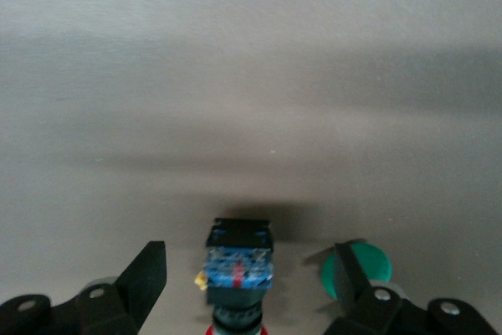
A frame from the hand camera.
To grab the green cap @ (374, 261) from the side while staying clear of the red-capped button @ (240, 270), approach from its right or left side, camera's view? right
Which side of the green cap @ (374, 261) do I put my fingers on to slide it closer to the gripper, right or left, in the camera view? right
